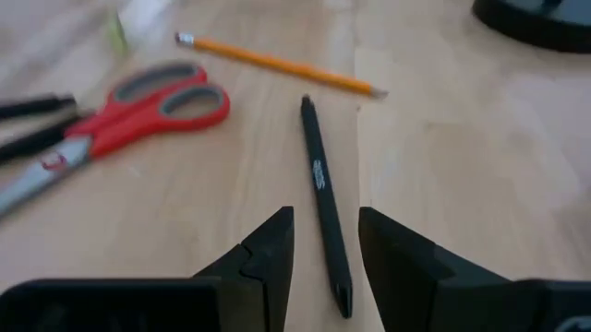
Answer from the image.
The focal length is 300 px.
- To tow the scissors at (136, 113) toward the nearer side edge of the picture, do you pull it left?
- Yes
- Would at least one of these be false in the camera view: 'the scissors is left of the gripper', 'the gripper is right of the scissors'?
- No
